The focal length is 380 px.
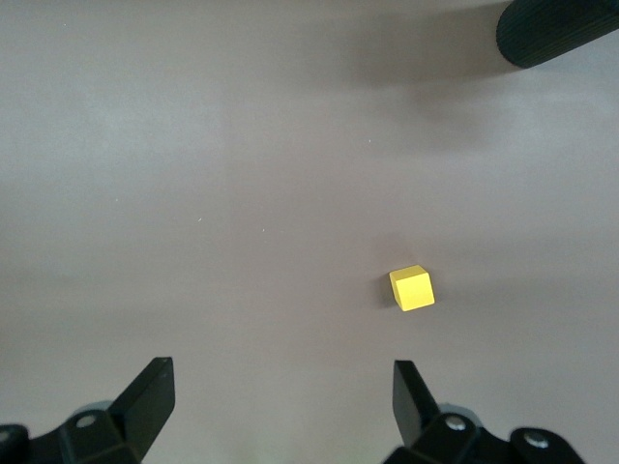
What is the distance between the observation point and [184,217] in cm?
57.7

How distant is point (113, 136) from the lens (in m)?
0.56

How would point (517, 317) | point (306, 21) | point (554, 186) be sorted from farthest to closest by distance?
1. point (517, 317)
2. point (554, 186)
3. point (306, 21)

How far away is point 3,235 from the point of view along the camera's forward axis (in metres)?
0.58

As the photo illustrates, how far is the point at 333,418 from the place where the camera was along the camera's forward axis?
635 millimetres

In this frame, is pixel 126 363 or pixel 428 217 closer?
pixel 428 217

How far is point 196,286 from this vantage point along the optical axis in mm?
596

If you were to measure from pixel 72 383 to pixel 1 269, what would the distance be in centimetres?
21.9

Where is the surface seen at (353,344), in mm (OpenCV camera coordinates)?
(68, 182, 612)

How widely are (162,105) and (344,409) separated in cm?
56.6

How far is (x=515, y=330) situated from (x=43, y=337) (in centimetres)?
77.5

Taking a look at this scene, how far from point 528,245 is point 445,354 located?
0.22 m

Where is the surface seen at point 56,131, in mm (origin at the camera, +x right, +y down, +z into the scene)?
(-383, -152, 555)

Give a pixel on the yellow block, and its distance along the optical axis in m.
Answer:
(411, 288), 0.541 m

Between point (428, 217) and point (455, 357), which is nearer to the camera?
point (428, 217)

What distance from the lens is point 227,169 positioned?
22.21 inches

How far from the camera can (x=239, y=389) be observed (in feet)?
2.06

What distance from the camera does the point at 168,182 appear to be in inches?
22.35
